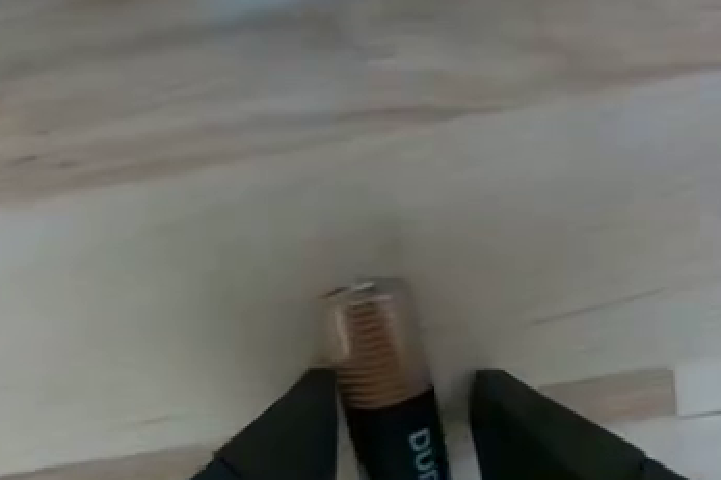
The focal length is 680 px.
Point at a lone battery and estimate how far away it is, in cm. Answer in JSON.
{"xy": [397, 449], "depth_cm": 9.2}
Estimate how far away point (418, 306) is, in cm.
9.3
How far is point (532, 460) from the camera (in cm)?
7.9
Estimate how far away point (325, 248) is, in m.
0.092
